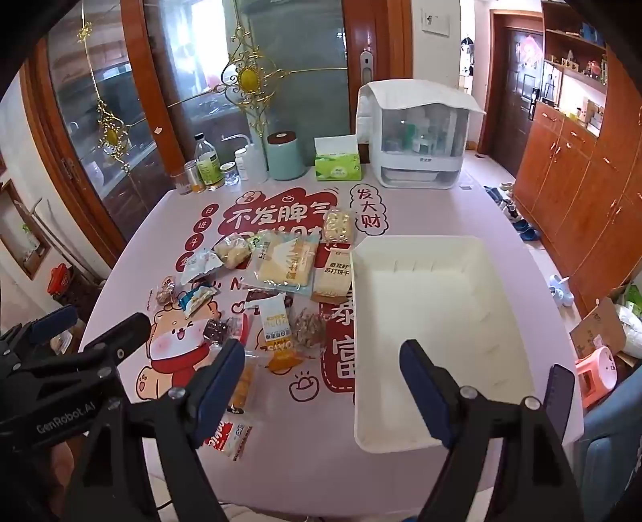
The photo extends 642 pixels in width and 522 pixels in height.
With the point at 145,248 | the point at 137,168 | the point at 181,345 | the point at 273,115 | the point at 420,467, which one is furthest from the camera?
the point at 137,168

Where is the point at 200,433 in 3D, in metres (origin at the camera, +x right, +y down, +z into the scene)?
(-0.041, 0.053, 0.062)

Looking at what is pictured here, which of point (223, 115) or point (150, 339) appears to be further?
point (223, 115)

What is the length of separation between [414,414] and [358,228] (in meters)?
0.395

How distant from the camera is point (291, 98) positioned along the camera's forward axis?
603 millimetres

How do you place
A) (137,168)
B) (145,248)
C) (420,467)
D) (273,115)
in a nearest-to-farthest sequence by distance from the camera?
(420,467) → (145,248) → (273,115) → (137,168)

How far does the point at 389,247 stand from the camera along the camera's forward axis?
40.4 cm

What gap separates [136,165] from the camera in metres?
1.267

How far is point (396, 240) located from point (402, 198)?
27.1 centimetres

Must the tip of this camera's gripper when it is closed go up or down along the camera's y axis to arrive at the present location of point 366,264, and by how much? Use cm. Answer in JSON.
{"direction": "up", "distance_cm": 5.8}

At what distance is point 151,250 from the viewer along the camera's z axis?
57.2cm

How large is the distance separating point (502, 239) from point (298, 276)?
500 mm

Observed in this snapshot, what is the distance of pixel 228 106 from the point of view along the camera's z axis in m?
0.600

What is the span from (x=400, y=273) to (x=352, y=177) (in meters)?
0.356

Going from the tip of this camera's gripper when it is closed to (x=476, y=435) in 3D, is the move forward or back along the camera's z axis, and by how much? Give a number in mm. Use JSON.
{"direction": "back", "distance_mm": 76}

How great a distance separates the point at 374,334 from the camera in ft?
1.232

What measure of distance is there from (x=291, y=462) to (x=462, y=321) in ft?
1.147

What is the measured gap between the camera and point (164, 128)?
59.9cm

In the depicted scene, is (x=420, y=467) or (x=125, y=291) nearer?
(x=420, y=467)

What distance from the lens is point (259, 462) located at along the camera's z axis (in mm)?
263

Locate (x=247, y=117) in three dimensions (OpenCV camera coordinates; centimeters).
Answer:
(-23.6, -50.6, 63.4)

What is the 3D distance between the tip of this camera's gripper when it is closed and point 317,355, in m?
0.250

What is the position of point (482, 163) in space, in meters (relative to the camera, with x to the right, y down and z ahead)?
(1.935, -1.362, 2.259)

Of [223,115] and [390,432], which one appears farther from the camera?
[223,115]

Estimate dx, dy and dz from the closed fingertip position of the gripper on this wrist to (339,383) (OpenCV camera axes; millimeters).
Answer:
(25, 119, 205)

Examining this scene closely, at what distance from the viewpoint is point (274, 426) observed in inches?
11.75

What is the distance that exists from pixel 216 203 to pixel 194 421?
721 mm
